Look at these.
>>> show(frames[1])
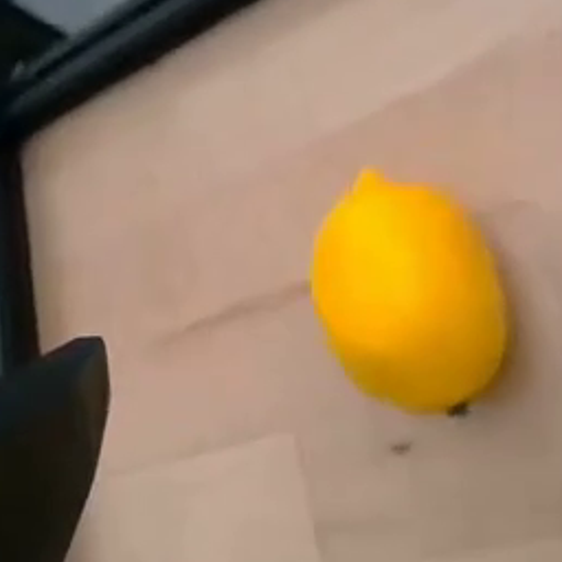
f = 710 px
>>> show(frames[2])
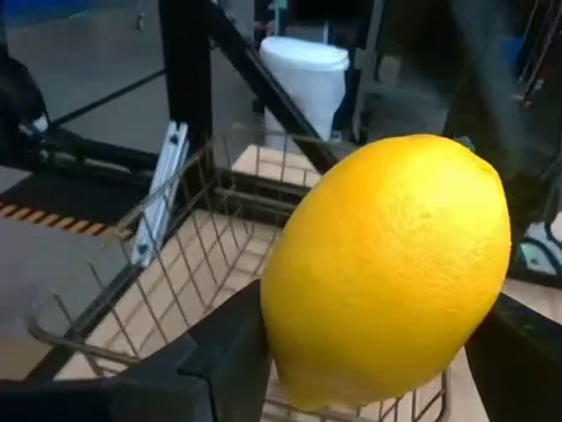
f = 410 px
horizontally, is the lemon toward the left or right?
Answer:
right
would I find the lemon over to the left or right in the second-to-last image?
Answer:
right
